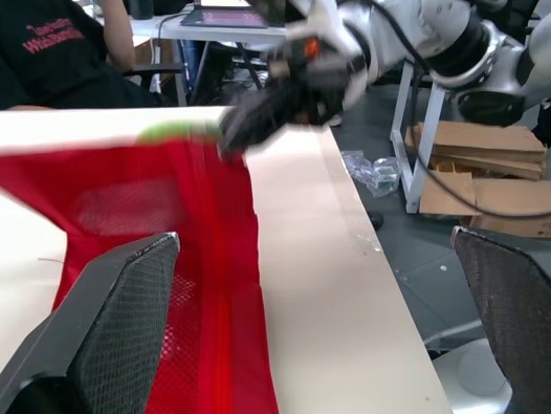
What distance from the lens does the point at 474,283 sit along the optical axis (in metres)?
0.095

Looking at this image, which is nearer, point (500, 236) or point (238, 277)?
point (500, 236)

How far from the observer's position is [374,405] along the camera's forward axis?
0.903ft

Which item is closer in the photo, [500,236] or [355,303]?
[500,236]

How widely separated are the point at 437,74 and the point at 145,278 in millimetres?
379

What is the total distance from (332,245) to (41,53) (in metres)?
0.824

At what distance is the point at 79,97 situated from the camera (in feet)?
3.042

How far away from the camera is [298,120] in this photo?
0.311 metres

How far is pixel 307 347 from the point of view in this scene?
1.016ft

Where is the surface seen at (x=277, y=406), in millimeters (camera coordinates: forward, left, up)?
(266, -1, -130)

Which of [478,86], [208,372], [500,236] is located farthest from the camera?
[478,86]

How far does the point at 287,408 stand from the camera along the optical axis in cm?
27.0

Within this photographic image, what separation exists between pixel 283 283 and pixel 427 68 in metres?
0.237

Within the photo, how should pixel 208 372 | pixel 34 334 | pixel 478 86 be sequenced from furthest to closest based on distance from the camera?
pixel 478 86
pixel 208 372
pixel 34 334

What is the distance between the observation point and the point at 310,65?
28.7 centimetres

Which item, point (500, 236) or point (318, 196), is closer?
point (500, 236)

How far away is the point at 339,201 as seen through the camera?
0.461m

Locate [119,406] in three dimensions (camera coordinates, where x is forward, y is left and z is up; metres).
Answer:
(0.067, 0.025, -0.033)

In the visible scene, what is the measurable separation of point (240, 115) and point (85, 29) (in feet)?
2.987

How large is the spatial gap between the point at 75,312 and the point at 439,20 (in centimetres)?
35.2

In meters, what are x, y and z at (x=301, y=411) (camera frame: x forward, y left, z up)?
(0.269, -0.017, -0.135)

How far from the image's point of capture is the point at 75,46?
935mm

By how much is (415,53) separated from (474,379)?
34.0 centimetres
